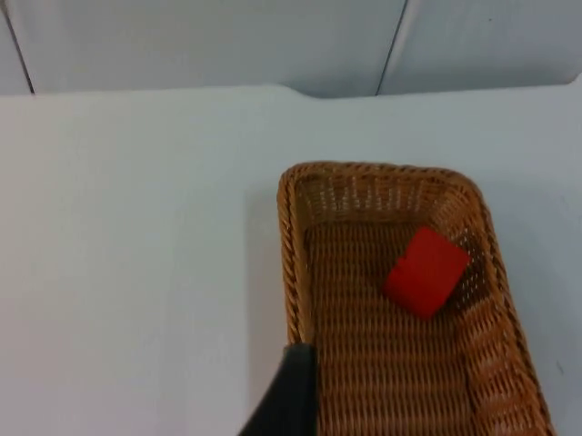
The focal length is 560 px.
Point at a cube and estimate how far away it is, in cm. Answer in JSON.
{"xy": [426, 272], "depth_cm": 44.8}
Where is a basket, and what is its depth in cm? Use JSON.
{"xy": [296, 264], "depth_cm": 43.9}
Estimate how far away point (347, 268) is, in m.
0.508
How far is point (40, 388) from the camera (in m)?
0.427
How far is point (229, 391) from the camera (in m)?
0.442
